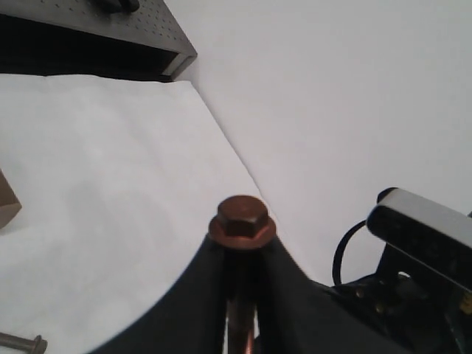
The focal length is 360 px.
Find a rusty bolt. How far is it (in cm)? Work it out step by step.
Pixel: (241, 225)
Edge pixels: (242, 195), (242, 248)
Span in pixels = 248 - 195 = 53 px
Actual span ≈ 1.6 cm
Depth = focal length · actual span / span in pixels = 360 · 1.6 / 53 = 10.9 cm
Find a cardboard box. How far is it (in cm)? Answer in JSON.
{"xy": [10, 206], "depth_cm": 32.7}
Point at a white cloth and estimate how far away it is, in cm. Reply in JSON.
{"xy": [120, 169], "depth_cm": 52.4}
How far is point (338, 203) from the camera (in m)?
0.722
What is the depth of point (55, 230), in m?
0.401
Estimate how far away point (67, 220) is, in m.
0.419
